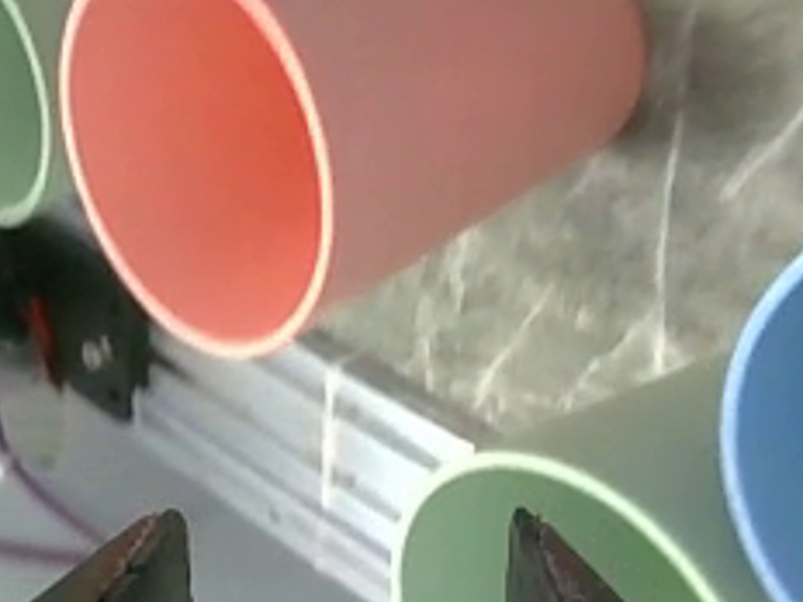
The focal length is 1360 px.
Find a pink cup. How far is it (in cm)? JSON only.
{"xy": [320, 91], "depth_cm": 25.3}
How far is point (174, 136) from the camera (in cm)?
32.2
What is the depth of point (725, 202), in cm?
34.7
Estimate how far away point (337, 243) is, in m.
0.263
